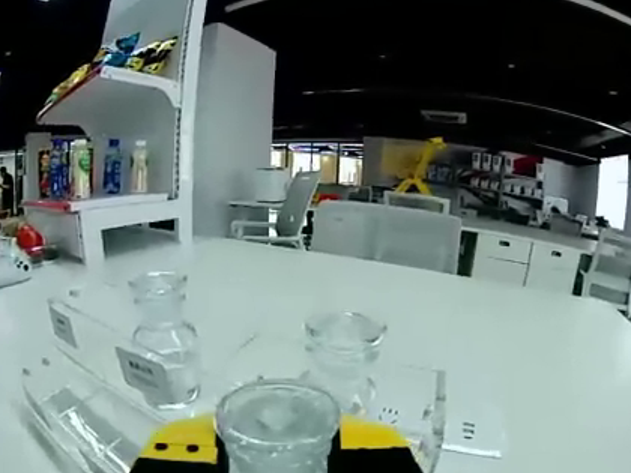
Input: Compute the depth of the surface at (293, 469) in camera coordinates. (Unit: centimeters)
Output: 7.4 cm.
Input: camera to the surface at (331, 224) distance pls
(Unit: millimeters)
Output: 977 mm.
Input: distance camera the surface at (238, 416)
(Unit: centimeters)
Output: 8.1 cm.
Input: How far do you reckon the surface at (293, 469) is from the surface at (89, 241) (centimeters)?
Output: 82.2 cm.
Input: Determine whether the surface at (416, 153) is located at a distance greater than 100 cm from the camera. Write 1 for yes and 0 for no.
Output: 1
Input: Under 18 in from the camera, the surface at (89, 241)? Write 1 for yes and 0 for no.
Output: 0
